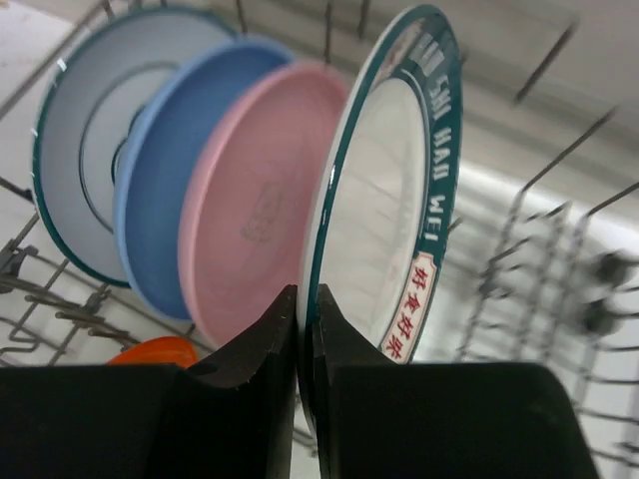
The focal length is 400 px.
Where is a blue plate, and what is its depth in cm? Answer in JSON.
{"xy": [174, 127], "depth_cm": 21.0}
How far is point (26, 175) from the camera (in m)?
0.411
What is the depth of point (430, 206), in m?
0.234
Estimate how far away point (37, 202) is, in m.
0.209
